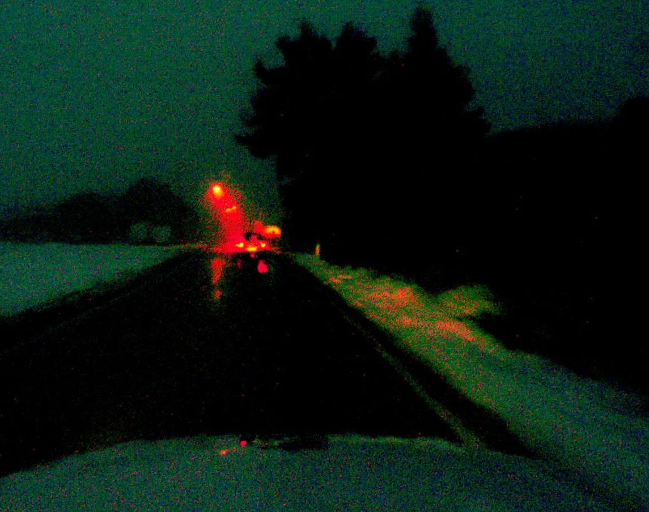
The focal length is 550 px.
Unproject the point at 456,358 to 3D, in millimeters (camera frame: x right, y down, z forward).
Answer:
(1545, 1172, 6661)

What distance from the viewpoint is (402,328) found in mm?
8618

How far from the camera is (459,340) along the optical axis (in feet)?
26.4

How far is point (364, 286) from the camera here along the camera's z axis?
14227 mm

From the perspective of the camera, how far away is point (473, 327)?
841 cm

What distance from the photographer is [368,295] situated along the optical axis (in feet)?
40.2

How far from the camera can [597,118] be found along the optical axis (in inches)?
361

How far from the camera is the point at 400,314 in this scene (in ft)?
31.9

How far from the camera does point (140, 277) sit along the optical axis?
16.9 metres

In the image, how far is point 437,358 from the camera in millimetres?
6644

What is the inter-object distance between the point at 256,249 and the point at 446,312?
70.2ft

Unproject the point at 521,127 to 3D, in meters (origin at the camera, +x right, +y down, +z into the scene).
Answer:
(3.39, -2.19, 9.61)

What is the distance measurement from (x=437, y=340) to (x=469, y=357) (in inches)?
39.1

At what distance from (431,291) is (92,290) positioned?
801 centimetres

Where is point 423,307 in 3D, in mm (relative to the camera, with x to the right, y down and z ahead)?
(1801, 903, 10207)
